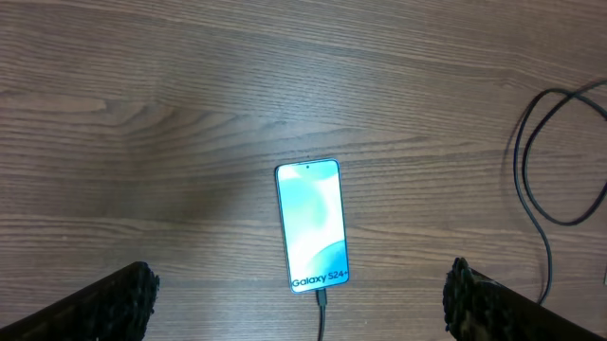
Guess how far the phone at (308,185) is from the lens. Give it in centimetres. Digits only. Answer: 36.1
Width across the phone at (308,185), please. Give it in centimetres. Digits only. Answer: 7.4
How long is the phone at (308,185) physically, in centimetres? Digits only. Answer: 15.7
